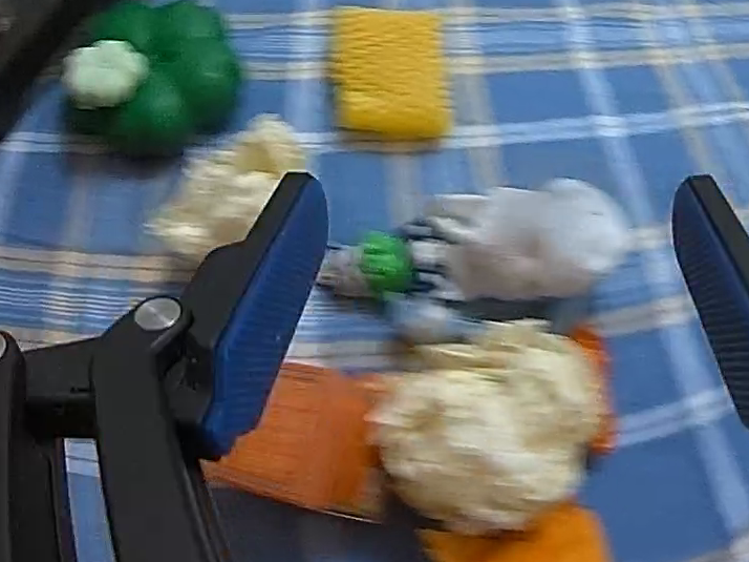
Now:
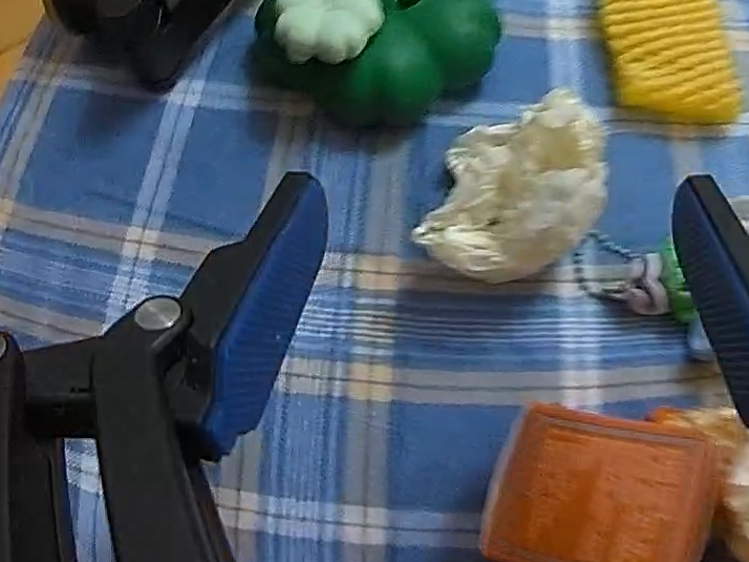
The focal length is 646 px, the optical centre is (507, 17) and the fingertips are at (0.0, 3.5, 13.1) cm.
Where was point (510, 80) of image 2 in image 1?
[254, 115]
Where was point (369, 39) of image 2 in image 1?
[136, 89]
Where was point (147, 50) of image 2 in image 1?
out of view
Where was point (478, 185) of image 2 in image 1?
[193, 190]
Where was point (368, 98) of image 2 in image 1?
[135, 134]
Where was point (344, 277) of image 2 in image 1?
[124, 273]
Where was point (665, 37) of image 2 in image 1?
[382, 68]
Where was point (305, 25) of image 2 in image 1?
[81, 80]
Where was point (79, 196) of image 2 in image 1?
out of view
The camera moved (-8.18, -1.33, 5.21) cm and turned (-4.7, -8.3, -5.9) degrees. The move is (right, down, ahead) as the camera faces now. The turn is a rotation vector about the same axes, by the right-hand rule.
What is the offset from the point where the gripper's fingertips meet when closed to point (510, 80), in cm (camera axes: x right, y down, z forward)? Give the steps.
Same point in image 1: (254, 115)
Lens distortion: too large to triangulate
Depth by eye ≈ 25.9 cm
Right of the camera = (x - centre x) * depth / focal length = (510 - 507) * 25.9 / 646 = 0.1 cm
Down from the camera = (y - centre y) * depth / focal length = (80 - 17) * 25.9 / 646 = 2.5 cm
Offset = (right, down, depth) - fingertips = (0.1, 2.5, 25.9) - (0.0, 3.5, 13.1) = (0.1, -1.0, 12.8) cm
Between the fingers? no
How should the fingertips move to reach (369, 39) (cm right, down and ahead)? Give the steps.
Same point in image 1: (136, 89)
Lens distortion: too large to triangulate
Depth by eye ≈ 22.7 cm
Right of the camera = (x - centre x) * depth / focal length = (369 - 507) * 22.7 / 646 = -4.8 cm
Down from the camera = (y - centre y) * depth / focal length = (39 - 17) * 22.7 / 646 = 0.8 cm
Offset = (right, down, depth) - fingertips = (-4.8, 0.8, 22.7) - (0.0, 3.5, 13.1) = (-4.8, -2.7, 9.6) cm
Between the fingers? no
